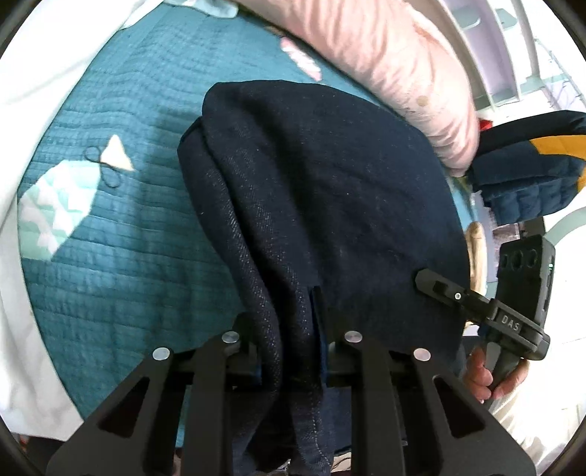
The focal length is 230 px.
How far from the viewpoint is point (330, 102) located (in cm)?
17.6

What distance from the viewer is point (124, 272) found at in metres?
0.182

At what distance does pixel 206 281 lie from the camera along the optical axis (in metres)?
0.232

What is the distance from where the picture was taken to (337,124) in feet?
0.574

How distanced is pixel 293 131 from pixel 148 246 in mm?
177

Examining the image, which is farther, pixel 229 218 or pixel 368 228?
pixel 368 228

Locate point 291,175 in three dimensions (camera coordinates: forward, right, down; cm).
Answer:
(15.6, -0.1, -4.4)

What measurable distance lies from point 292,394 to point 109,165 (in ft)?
0.865

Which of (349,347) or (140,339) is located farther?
(140,339)

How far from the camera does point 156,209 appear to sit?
207mm

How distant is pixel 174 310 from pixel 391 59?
0.590m

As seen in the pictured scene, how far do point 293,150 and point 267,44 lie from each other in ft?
1.110

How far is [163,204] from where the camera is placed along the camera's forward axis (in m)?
0.211

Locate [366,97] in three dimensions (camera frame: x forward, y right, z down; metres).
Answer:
(0.458, 0.180, -0.342)

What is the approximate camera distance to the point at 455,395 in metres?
0.043

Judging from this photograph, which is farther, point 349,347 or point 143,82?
point 143,82

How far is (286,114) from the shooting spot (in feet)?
0.496

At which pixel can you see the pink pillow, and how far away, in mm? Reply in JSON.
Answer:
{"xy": [384, 51], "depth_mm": 332}

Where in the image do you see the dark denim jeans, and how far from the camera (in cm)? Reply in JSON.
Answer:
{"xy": [328, 182], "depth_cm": 16.5}
